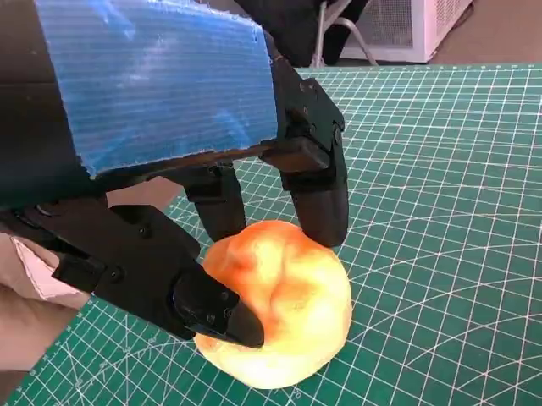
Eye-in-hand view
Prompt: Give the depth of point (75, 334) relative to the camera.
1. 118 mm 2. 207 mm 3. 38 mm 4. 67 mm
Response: 2

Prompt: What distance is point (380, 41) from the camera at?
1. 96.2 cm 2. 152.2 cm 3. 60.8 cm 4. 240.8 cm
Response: 2

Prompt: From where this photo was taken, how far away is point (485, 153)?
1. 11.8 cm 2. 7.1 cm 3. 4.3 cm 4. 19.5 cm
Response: 4

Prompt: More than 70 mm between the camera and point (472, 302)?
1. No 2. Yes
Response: 2

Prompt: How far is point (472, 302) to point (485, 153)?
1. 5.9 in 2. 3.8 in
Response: 2

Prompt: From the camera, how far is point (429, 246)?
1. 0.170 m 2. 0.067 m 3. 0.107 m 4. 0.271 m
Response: 1

